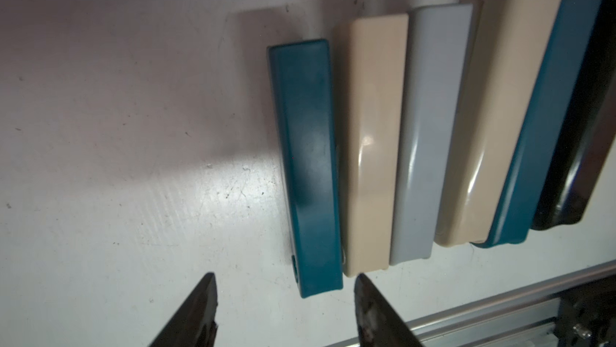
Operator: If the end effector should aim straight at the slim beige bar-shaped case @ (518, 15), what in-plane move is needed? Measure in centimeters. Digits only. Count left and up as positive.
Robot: [-11.1, +8.8]
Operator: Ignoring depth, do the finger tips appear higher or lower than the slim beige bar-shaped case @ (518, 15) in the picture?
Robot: lower
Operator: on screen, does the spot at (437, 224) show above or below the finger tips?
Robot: above
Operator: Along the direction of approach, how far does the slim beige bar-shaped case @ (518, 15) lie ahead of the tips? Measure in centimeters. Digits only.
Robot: 6.7
